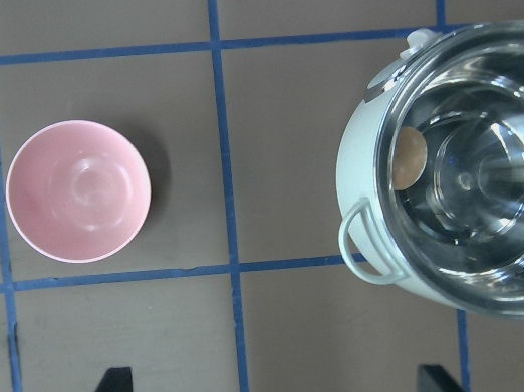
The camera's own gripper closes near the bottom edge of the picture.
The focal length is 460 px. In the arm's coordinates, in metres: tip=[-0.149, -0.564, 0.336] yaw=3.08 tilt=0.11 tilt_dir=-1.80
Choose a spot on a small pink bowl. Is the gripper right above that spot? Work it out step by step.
Small pink bowl: at (77, 190)
Going straight down, the gripper lands at: (241, 265)
Offset right in the image ≈ -0.171 m
Offset up in the image ≈ 0.080 m
Image right, in the arm's axes = (cos(yaw), sin(yaw)) = (cos(3.08), sin(3.08)) = (-0.998, 0.062)
Image up, in the arm's axes = (-sin(yaw), cos(yaw)) = (-0.062, -0.998)
Move = offset right · image right + offset up · image up = -0.171 · (-0.998, 0.062) + 0.080 · (-0.062, -0.998) = (0.166, -0.090) m
Target = tip + move = (-0.149, -0.564) + (0.166, -0.090) = (0.017, -0.654) m
Length of the move = √(0.166² + (-0.090)²) = 0.189 m
Lined up (within 0.02 m)? 0.189 ≥ 0.02, so no
